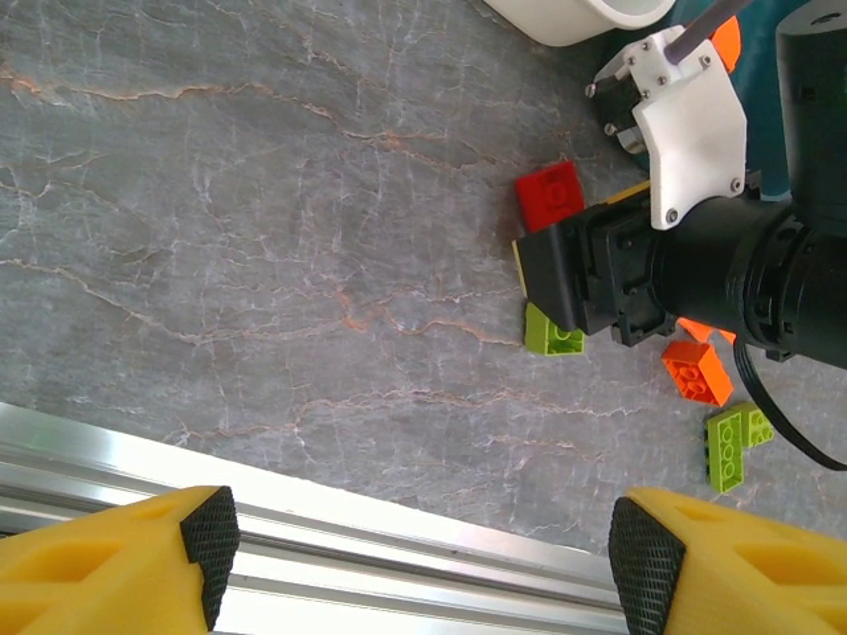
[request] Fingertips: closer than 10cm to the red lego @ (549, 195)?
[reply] no
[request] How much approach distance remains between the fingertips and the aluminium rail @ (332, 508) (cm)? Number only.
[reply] 14.0
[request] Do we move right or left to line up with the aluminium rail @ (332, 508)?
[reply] left
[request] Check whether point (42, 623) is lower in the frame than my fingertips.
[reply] yes
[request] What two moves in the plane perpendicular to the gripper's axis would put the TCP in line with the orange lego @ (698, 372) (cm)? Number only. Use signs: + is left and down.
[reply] -20.3, 13.1
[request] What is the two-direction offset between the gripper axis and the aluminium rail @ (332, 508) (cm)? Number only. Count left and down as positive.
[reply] 4.9, 14.4
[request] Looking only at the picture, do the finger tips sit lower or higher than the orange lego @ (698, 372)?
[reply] lower
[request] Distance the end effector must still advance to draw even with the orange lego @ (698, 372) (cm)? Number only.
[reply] 26.1
